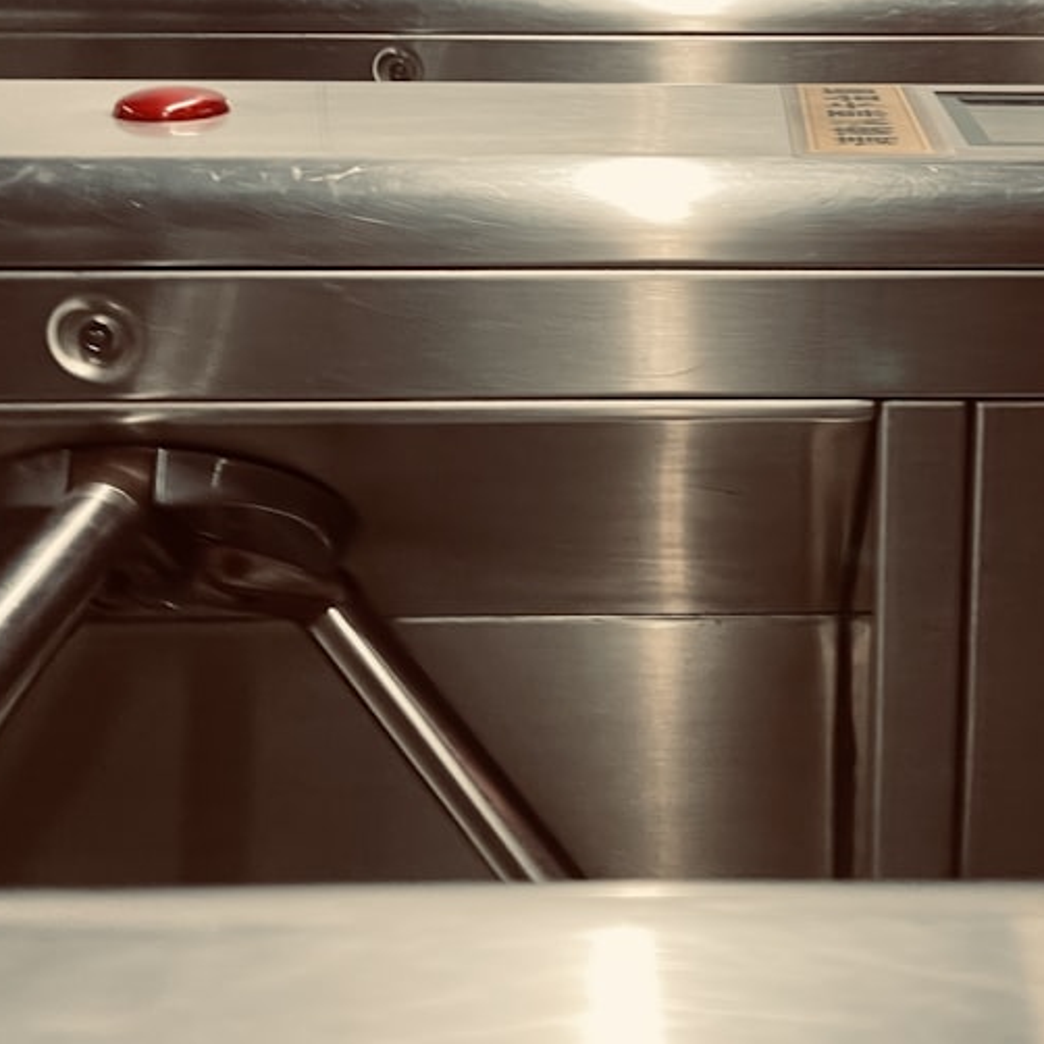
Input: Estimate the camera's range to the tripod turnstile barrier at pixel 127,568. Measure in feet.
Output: Approximately 4.4 feet
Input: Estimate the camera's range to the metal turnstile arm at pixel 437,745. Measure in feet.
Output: Approximately 4.5 feet
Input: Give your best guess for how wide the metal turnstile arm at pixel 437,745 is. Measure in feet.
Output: Approximately 0.1 feet
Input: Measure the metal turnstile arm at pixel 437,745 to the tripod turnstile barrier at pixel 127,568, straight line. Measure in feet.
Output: Approximately 0.7 feet
